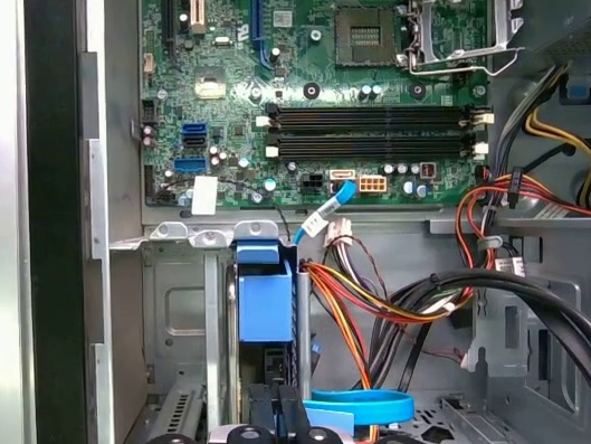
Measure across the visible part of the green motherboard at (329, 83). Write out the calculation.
Actual size ≈ 24.7 cm
Edges: (142, 83), (487, 83)
Size in pixels = 487 − 142 = 345 px
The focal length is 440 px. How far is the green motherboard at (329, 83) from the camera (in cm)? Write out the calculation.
Depth = focal length × actual size / size in pixels = 440 × 24.7 / 345 = 31.5 cm
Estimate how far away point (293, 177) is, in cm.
31.6
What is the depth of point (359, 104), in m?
0.32
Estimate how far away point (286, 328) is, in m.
0.18
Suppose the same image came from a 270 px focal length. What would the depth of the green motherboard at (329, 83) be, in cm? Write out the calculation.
Depth = focal length × actual size / size in pixels = 270 × 24.7 / 345 = 19.3 cm
